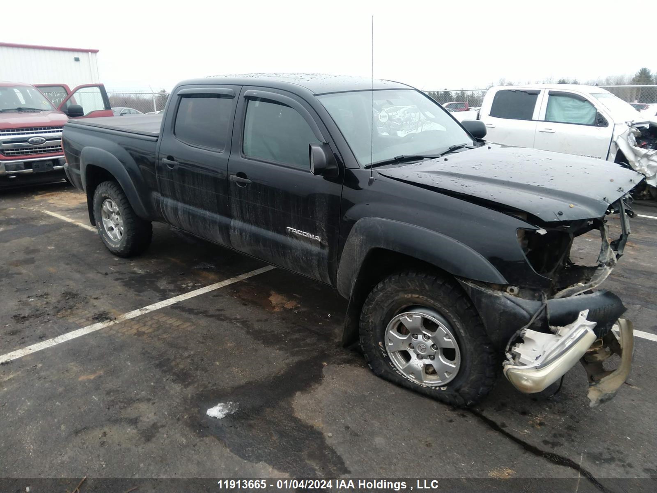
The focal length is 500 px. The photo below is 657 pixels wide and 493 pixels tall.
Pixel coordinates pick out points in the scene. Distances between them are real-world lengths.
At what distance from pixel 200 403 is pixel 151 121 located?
4.04 metres

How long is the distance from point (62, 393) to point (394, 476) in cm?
217

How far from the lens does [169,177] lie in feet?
15.3

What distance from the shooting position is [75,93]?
43.1ft

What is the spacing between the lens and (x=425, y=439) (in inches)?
110

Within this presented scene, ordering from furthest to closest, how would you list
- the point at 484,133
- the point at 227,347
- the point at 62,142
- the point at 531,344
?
the point at 62,142 → the point at 484,133 → the point at 227,347 → the point at 531,344

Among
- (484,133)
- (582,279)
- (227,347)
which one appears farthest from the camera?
(484,133)

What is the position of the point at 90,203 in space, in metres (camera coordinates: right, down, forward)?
(-2.77, -0.50, 5.84)

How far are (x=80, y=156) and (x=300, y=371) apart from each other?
12.6 feet

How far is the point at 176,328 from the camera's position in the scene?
407cm

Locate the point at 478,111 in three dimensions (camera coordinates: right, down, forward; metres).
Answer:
(2.96, -2.66, 9.93)

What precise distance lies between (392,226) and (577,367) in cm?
175

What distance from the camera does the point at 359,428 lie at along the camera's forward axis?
2.88 m

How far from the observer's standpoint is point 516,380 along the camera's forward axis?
253 centimetres

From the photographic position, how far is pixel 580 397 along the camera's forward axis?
3.15 meters

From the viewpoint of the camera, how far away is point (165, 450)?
273 centimetres

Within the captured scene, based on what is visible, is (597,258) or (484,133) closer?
(597,258)

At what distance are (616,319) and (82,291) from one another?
14.6 ft

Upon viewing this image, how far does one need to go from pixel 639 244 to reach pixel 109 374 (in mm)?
5964

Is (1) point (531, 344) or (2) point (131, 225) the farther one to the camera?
(2) point (131, 225)

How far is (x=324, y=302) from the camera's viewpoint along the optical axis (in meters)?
4.56

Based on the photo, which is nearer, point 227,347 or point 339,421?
point 339,421

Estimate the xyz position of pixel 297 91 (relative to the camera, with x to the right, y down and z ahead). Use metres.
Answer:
(-0.22, -1.12, 3.64)
